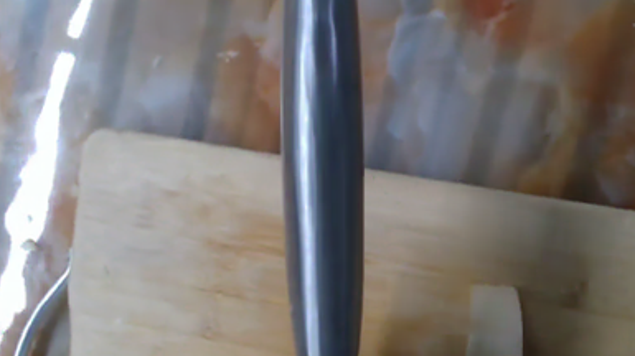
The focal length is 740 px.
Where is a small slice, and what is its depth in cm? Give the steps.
Pixel: (493, 345)
Edge pixels: (470, 331), (522, 331)
Apparent span = 522 - 470 = 52 px
True span ≈ 1.8 cm
Depth = focal length · true span / apparent span = 740 · 1.8 / 52 = 25.6 cm
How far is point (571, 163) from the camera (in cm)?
29.3
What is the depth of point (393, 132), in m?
0.303
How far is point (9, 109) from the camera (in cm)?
32.8
